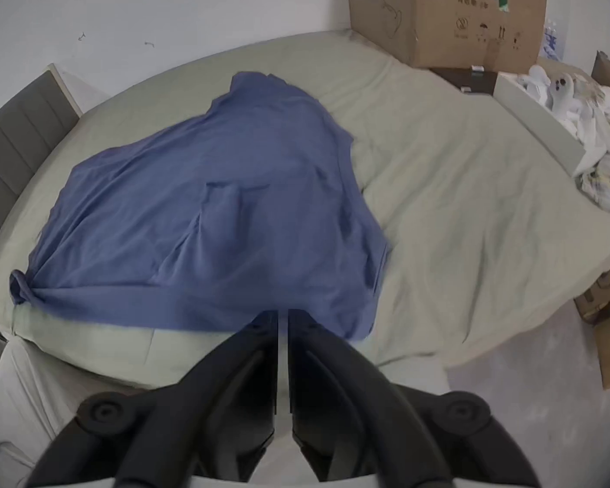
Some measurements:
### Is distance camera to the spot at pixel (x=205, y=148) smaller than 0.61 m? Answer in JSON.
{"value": true}

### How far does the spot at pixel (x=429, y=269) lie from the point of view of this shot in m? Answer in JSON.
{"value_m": 0.232}

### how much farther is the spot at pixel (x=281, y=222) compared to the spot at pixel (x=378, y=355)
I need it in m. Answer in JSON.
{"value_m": 0.076}

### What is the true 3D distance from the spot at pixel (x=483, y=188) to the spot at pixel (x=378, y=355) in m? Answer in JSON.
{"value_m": 0.255}

